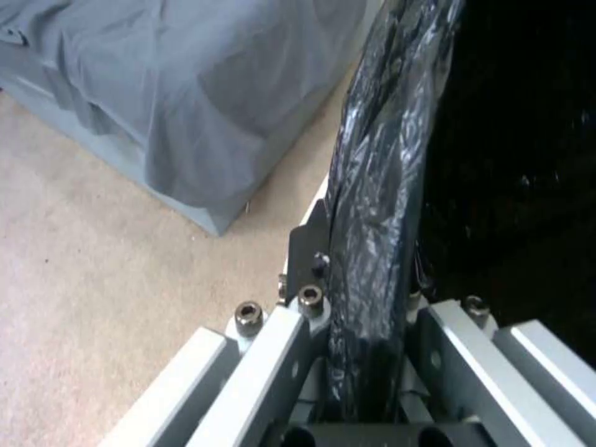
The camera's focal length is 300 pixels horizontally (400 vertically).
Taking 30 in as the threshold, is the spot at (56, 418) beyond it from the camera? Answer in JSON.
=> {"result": false}
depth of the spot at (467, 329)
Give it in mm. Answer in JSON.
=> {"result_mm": 86}
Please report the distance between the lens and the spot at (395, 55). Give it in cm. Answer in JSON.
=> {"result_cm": 10.9}
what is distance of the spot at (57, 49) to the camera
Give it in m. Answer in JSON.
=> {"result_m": 0.516}
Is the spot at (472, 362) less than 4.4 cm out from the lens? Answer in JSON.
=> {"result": false}
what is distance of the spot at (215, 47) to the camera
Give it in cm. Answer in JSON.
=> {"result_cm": 43.2}
